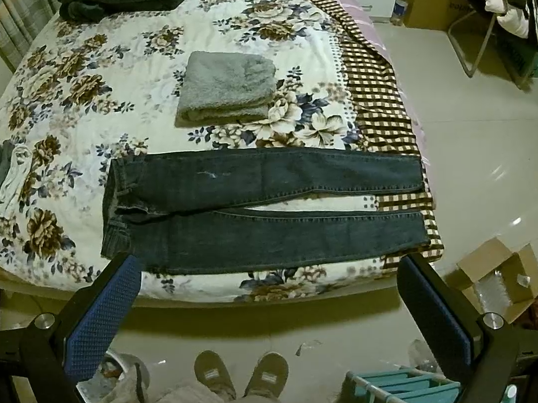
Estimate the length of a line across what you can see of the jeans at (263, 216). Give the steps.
True span ≈ 32.2 cm
Edge pixels: (260, 149), (266, 269)
Apparent span = sqrt((266 - 260)^2 + (269 - 149)^2) = 120 px
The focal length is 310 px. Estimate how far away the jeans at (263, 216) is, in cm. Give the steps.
Distance from the camera = focal length * true span / apparent span = 310 * 32.2 / 120 = 83.2 cm
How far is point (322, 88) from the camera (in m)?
0.948
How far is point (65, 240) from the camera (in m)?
0.758
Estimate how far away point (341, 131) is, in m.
0.864
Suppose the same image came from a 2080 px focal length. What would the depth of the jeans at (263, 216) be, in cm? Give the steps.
Distance from the camera = focal length * true span / apparent span = 2080 * 32.2 / 120 = 558.1 cm
